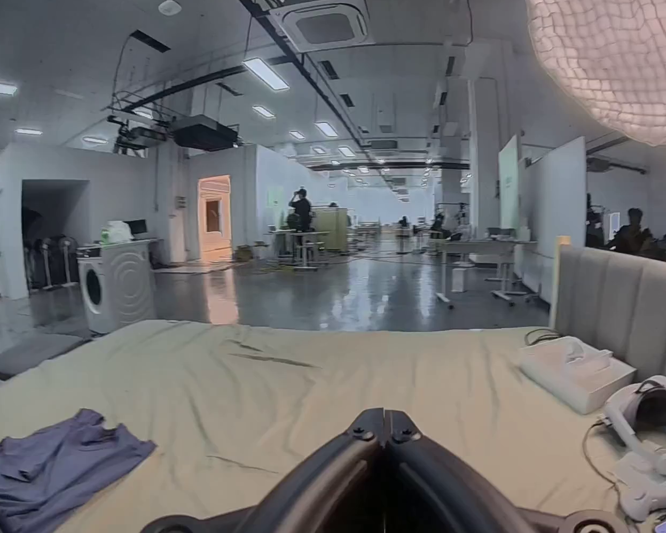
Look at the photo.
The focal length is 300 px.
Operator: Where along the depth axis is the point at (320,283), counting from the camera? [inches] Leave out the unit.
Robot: 188.8
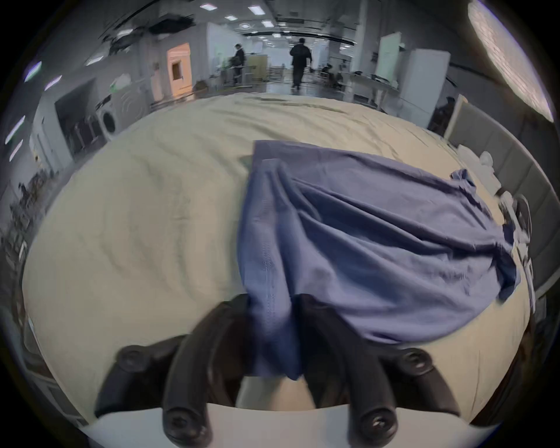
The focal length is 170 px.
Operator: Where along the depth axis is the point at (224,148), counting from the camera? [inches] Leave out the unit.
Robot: 9.5
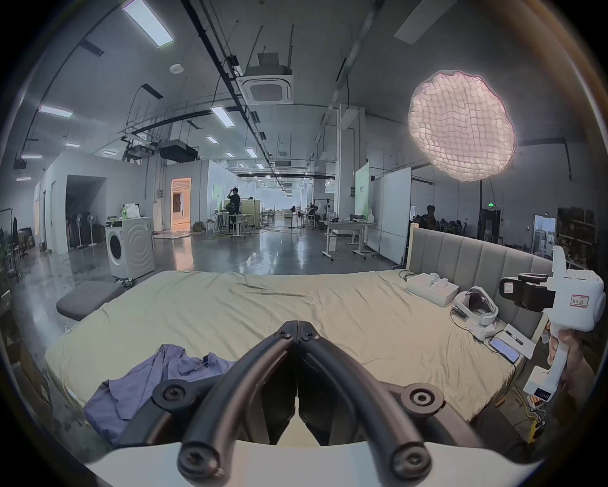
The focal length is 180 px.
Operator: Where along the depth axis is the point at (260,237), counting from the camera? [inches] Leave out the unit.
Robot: 220.6
